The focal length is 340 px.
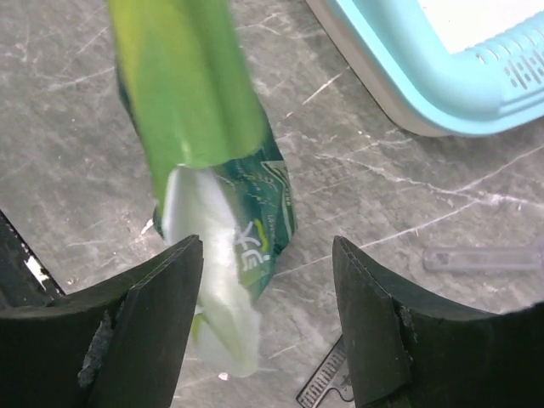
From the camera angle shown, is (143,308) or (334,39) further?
(334,39)

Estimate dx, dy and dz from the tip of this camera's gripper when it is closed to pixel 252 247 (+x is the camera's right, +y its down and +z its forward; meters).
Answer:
(-0.012, 0.013, 0.083)

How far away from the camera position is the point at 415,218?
379 mm

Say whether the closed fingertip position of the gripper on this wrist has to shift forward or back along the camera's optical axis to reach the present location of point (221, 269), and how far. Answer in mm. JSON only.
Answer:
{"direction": "forward", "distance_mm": 28}

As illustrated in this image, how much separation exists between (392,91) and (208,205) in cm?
24.2

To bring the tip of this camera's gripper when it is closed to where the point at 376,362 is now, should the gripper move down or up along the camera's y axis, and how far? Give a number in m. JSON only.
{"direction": "down", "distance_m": 0.021}

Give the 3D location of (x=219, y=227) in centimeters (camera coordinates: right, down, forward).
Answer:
(-3.1, 1.3, 17.8)

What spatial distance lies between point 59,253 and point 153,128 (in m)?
0.270

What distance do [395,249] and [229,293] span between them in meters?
0.251

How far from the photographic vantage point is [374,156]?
38.6 cm

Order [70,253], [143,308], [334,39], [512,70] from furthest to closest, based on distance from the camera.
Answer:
[334,39] > [70,253] > [512,70] > [143,308]

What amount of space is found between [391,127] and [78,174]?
35.9 cm

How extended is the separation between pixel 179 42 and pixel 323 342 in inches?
12.42

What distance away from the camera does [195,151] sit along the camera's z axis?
0.501ft

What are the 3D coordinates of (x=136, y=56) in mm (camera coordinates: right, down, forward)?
(-69, -71, 161)

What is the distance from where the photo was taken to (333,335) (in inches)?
14.01

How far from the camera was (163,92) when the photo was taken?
0.512 ft

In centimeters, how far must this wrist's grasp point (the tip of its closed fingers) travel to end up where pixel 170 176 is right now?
5.7

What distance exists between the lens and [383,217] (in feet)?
1.237

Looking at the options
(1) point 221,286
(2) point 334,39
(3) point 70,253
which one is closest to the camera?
(1) point 221,286

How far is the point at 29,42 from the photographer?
0.382m

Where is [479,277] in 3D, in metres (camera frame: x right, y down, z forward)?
(0.227, 0.085, 0.374)

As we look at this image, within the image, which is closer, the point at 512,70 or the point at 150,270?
the point at 150,270

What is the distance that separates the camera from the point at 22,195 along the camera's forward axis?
0.358m

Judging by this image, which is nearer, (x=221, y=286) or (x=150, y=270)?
(x=150, y=270)

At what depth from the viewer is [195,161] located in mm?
154

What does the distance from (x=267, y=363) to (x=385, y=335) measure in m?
0.309
